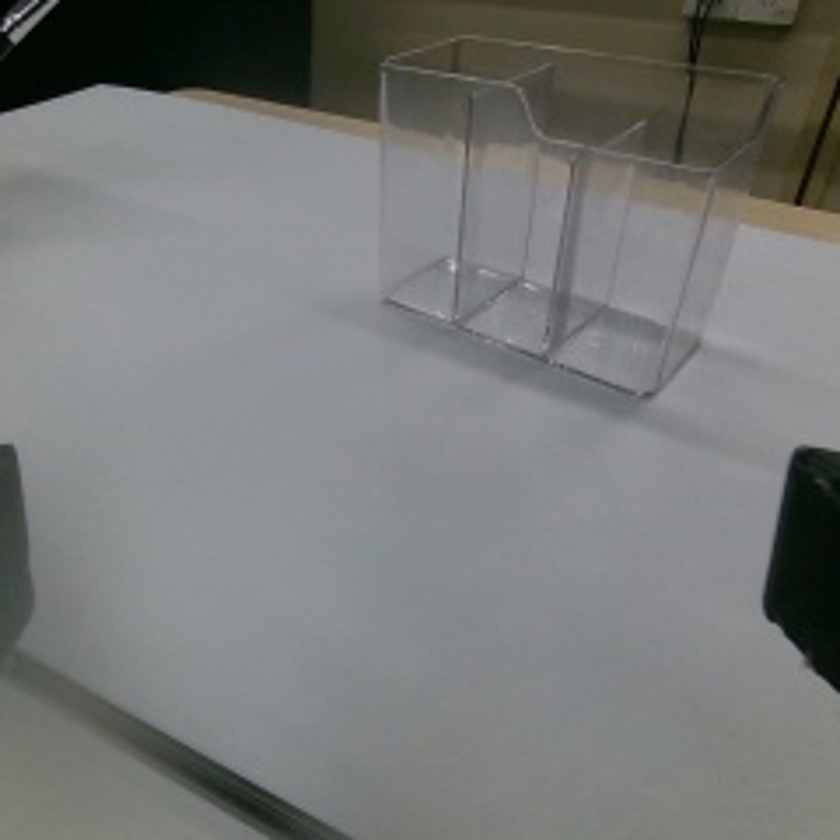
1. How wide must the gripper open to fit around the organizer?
12.9 cm
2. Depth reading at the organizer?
25.0 cm
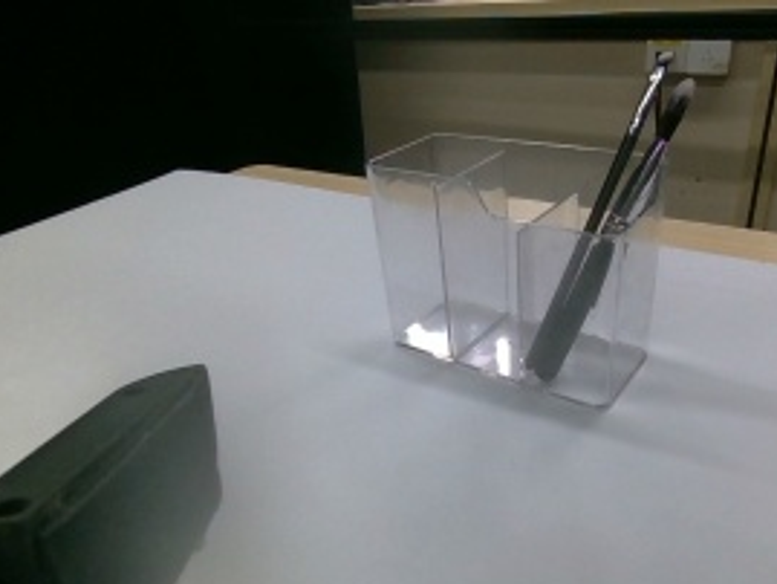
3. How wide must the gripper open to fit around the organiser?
13.0 cm
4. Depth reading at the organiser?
29.3 cm
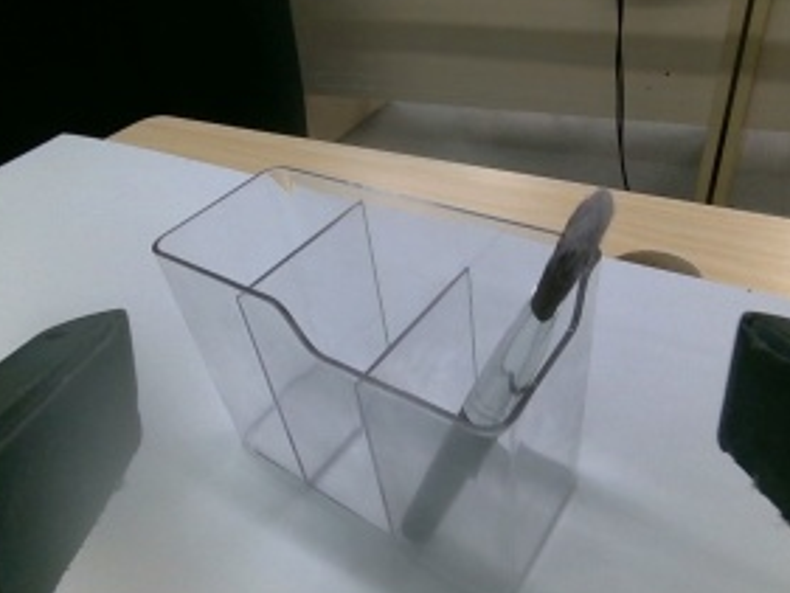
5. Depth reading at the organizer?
22.0 cm
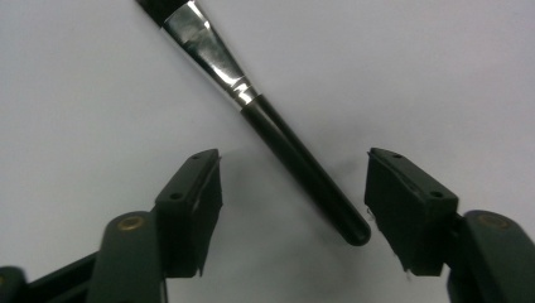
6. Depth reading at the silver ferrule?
10.9 cm
